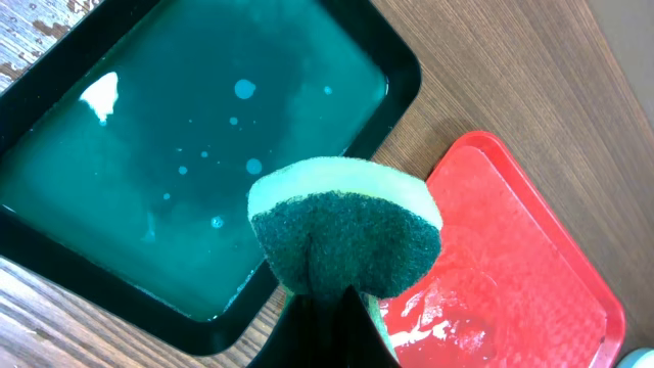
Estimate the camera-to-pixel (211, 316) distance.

0.247 metres

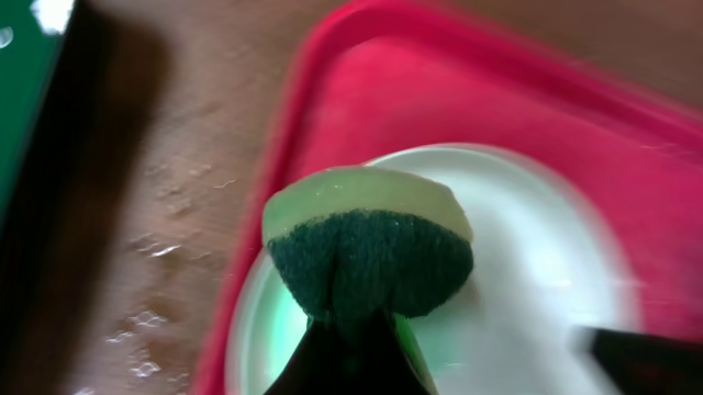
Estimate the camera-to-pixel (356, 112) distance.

0.167 metres

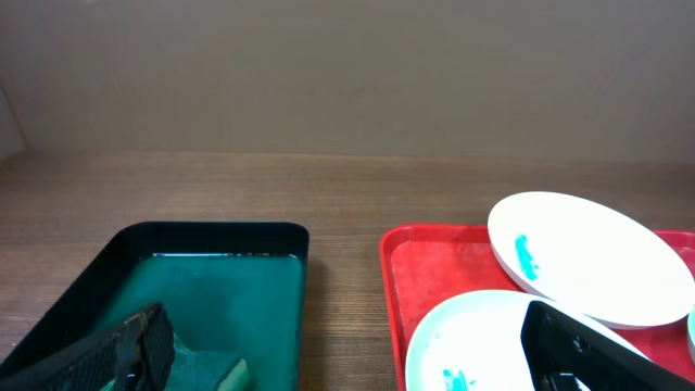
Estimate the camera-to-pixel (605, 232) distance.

0.395 metres

